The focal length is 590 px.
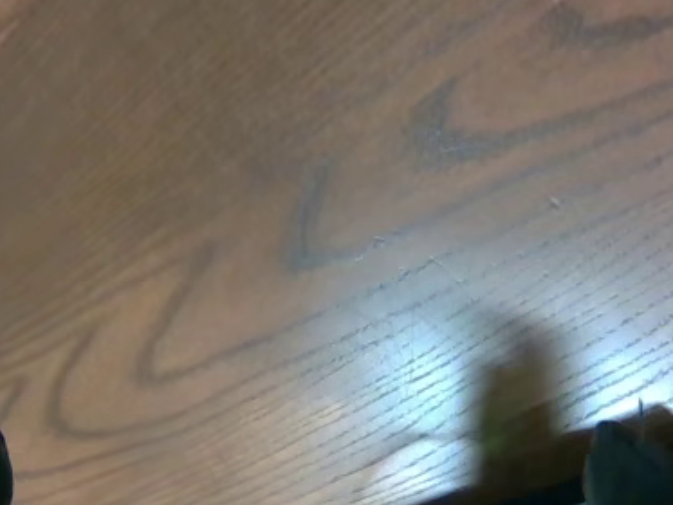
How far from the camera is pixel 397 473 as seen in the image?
0.342 meters

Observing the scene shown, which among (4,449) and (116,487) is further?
(116,487)

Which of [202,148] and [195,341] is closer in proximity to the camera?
[202,148]

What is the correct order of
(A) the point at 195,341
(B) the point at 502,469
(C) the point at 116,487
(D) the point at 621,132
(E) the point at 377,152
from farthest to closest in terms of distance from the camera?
(C) the point at 116,487, (A) the point at 195,341, (B) the point at 502,469, (E) the point at 377,152, (D) the point at 621,132

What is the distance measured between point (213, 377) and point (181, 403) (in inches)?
1.30

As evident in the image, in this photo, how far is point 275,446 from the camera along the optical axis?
0.362 m

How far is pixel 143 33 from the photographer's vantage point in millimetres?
322

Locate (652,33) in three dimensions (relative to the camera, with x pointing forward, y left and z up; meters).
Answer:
(0.257, -0.133, 0.093)

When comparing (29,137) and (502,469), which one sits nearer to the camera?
(502,469)

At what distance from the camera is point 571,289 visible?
0.956 feet

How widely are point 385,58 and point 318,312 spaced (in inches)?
5.51

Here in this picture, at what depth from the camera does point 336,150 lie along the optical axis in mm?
307

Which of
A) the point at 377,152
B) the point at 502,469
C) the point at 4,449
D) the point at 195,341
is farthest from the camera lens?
the point at 195,341

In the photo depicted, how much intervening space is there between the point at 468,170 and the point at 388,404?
0.450ft

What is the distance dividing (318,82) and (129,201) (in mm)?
139

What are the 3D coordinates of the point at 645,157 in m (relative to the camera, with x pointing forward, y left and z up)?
(0.269, -0.136, 0.042)

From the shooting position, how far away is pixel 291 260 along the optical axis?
1.079 ft

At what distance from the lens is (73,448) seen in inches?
16.22

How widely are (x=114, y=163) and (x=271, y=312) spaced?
132 millimetres

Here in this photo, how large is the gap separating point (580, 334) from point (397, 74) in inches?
6.11

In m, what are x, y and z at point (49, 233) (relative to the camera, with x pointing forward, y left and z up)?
(0.373, 0.190, 0.013)

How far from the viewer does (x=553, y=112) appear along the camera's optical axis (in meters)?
0.275

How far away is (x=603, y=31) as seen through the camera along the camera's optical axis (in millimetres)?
262
